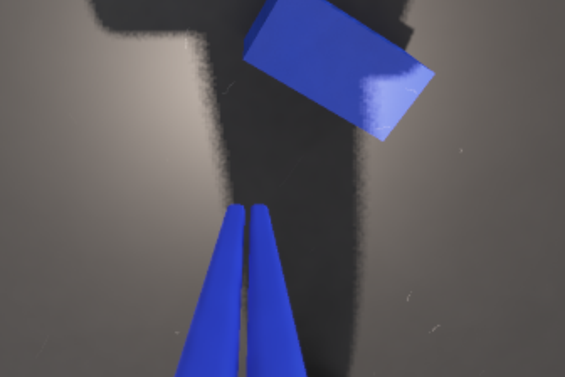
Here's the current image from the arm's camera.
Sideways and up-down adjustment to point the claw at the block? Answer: right: 3.9 centimetres and up: 4.4 centimetres
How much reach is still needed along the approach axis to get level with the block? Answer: 7.1 centimetres
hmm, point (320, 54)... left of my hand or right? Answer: right
